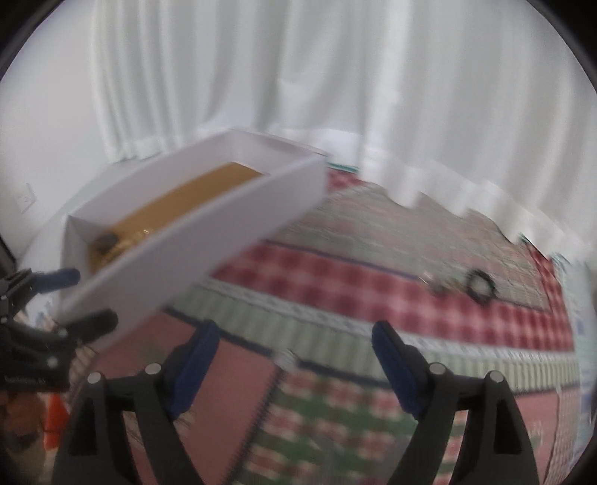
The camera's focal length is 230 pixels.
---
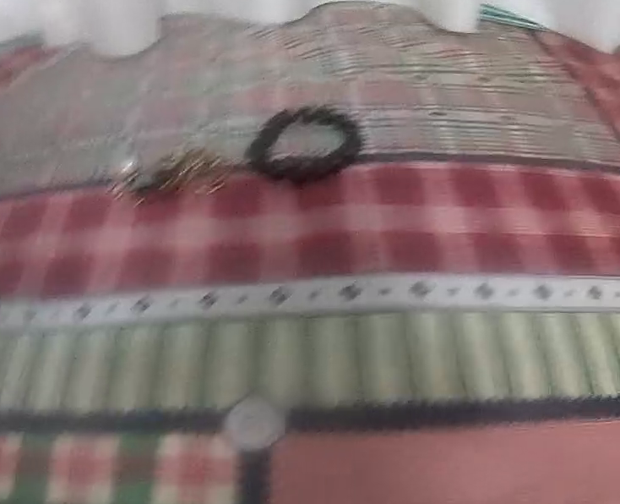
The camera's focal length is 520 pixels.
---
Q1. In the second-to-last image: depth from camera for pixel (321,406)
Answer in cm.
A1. 19.7 cm

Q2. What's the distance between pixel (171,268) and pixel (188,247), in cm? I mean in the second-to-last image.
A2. 3.5 cm

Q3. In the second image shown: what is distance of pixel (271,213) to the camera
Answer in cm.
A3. 28.1 cm

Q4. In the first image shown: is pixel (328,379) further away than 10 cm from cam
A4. yep

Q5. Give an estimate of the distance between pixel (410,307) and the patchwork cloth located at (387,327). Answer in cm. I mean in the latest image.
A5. 1.6 cm

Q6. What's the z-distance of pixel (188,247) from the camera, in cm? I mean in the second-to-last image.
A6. 26.5 cm

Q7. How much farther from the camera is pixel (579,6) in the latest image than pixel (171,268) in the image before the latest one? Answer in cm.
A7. 15.5 cm

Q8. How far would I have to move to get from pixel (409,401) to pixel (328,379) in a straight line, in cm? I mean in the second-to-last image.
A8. 17.0 cm

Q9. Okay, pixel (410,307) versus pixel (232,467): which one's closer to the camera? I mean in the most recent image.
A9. pixel (232,467)

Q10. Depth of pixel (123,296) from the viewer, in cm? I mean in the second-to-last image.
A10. 21.9 cm

